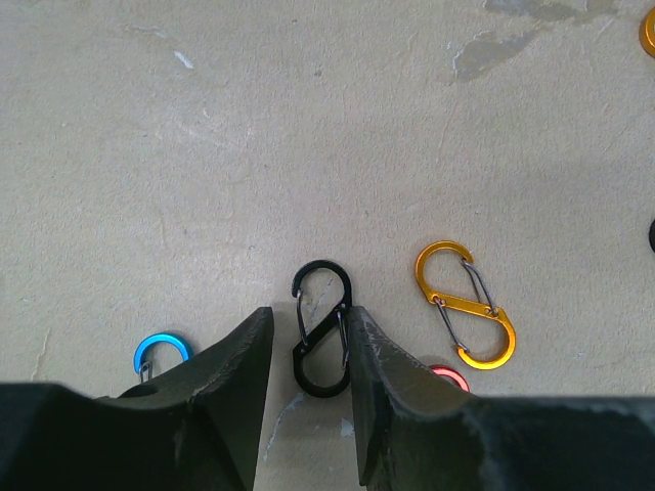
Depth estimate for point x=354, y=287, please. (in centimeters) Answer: 15.2 cm, roughly.
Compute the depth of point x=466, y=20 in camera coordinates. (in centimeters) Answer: Estimated at 15.0 cm.
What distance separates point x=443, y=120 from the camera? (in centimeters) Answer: Looks like 15.1 cm.
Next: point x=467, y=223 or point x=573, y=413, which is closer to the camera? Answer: Closer: point x=573, y=413
